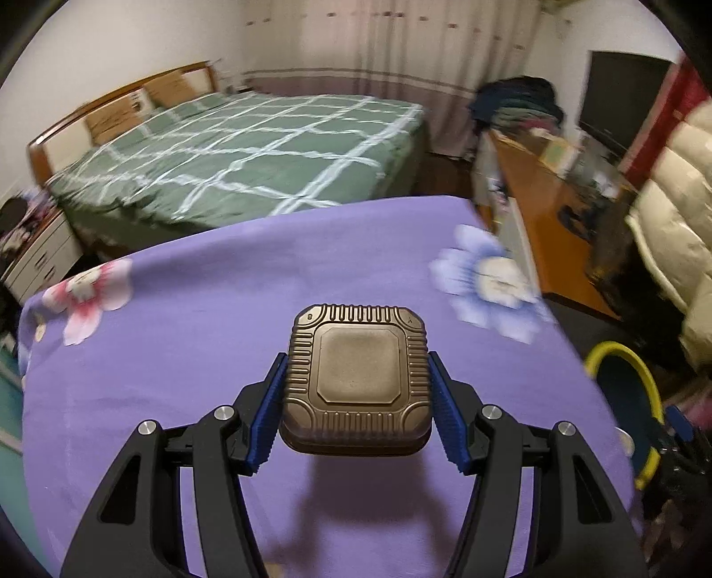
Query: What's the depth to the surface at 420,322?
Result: 0.111 m
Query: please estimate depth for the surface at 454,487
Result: 0.134 m
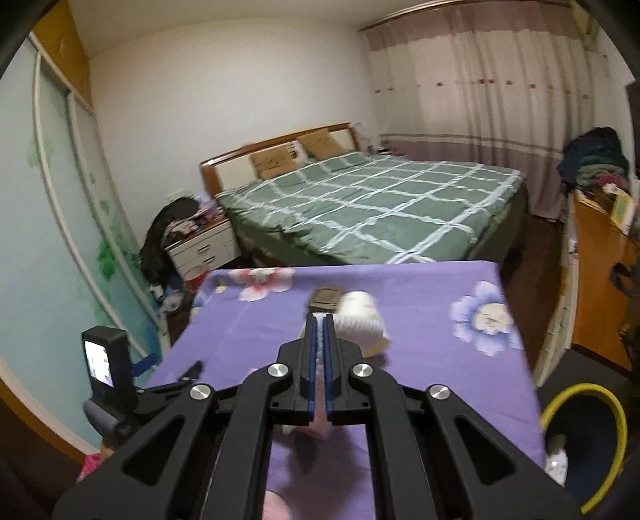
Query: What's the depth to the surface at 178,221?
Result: 1.755 m
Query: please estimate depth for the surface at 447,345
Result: 0.294 m
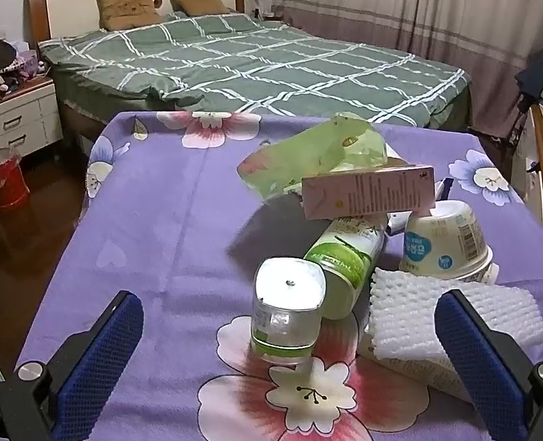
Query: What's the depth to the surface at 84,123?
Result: 1.581 m
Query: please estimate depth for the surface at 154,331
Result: 0.266 m
